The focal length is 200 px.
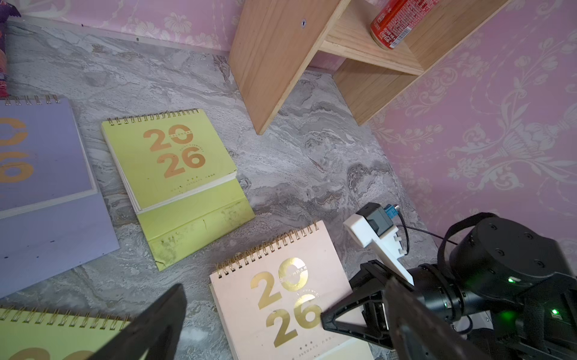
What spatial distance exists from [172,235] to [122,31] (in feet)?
1.285

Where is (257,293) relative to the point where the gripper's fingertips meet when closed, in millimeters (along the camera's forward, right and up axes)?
(140, -34, -77)

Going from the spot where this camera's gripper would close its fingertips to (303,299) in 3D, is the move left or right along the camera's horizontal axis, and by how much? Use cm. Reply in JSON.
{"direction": "right", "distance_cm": 2.1}

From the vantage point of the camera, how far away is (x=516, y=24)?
18.47 inches

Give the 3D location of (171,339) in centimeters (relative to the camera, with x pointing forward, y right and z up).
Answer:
(8.3, -4.7, -6.3)

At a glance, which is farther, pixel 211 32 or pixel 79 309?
pixel 211 32

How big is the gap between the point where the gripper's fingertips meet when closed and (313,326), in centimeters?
18.5

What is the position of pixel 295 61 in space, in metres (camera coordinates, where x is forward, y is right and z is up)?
(0.308, 0.015, 0.165)

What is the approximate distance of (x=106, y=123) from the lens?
28.7cm

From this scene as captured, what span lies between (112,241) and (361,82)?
2.260ft

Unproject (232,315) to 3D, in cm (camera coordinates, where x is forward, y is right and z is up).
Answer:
(23.0, -6.2, -14.8)

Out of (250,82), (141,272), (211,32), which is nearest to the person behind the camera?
(141,272)

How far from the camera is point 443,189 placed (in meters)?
0.636

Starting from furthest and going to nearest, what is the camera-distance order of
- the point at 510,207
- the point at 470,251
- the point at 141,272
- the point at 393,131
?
the point at 393,131 → the point at 510,207 → the point at 141,272 → the point at 470,251

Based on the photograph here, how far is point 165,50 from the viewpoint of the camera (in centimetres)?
40.8

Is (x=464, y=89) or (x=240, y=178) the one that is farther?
(x=464, y=89)

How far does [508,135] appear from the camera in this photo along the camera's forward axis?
50.9 cm

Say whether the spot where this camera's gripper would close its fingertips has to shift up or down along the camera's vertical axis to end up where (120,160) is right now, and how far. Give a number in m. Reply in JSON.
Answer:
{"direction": "up", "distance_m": 0.071}

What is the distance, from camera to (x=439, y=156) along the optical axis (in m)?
0.628

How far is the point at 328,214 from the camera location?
44.3 cm

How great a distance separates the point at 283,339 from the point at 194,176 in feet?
0.794

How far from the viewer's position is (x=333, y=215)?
17.70 inches

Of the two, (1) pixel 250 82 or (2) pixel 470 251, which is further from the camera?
(1) pixel 250 82

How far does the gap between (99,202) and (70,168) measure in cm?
5.1

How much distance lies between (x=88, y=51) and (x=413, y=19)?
0.553 metres

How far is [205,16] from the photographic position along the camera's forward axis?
433 millimetres

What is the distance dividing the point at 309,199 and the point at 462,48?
578 millimetres
